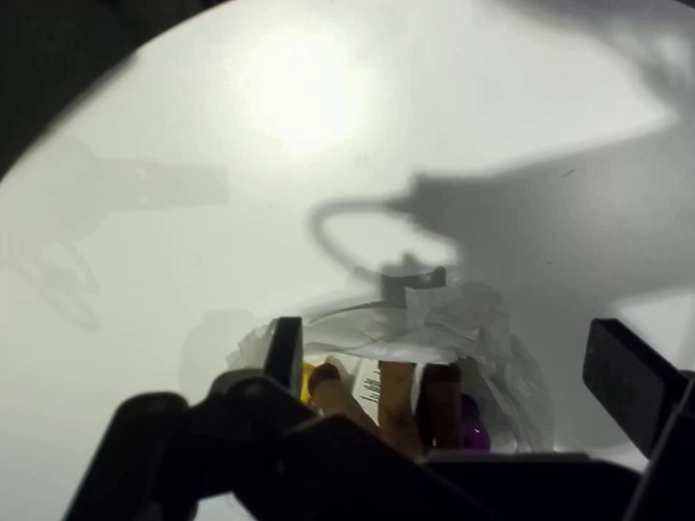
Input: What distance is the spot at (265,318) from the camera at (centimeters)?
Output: 49.7
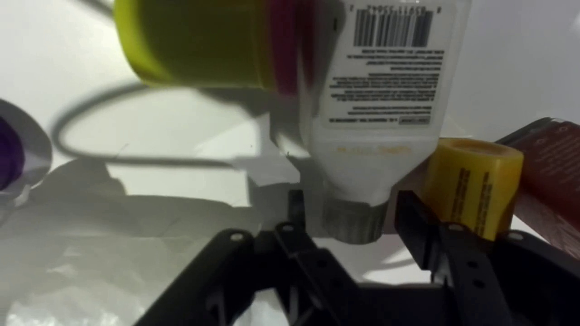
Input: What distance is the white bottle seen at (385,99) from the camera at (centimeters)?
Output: 11.0
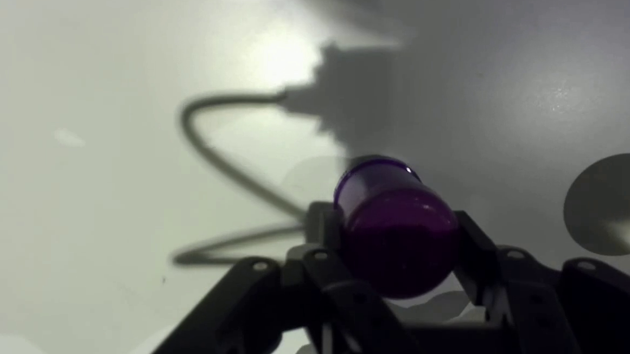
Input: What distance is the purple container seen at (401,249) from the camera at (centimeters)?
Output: 14.6
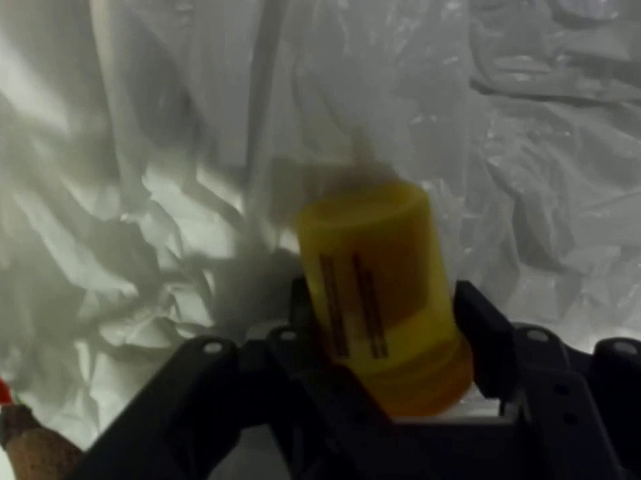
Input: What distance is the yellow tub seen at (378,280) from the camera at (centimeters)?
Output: 12.4
